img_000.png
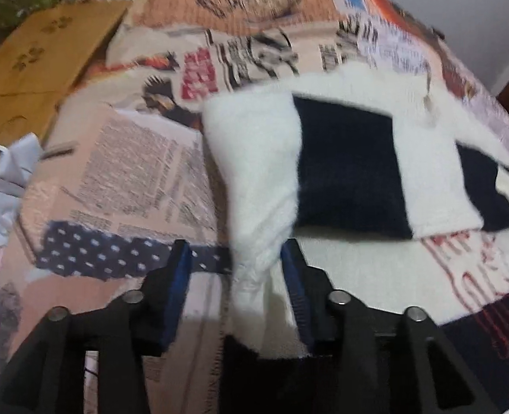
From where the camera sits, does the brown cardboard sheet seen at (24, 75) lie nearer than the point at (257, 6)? yes
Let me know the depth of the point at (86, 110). approx. 20.6 cm
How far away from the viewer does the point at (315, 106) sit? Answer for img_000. approx. 21.7 cm
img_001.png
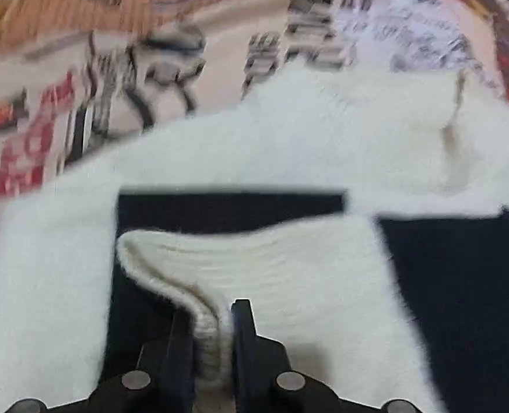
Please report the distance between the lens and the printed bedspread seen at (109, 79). approx. 27.2 cm
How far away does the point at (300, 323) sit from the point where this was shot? approx. 12.5 cm
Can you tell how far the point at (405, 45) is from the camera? approx. 27.2 cm
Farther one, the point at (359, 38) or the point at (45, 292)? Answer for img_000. the point at (359, 38)
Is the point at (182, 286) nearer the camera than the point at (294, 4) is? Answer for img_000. yes
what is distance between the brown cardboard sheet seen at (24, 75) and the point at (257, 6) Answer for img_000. approx. 47.6 cm
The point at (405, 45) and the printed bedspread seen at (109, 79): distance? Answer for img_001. approx. 25.8 cm
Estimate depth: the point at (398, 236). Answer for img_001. approx. 15.3 cm
